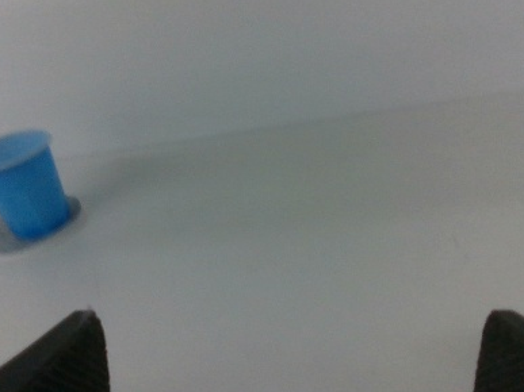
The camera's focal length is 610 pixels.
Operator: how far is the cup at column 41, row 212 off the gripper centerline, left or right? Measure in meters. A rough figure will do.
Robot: Left 0.19 meters
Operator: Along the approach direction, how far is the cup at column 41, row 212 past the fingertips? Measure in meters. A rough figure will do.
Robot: 0.39 meters
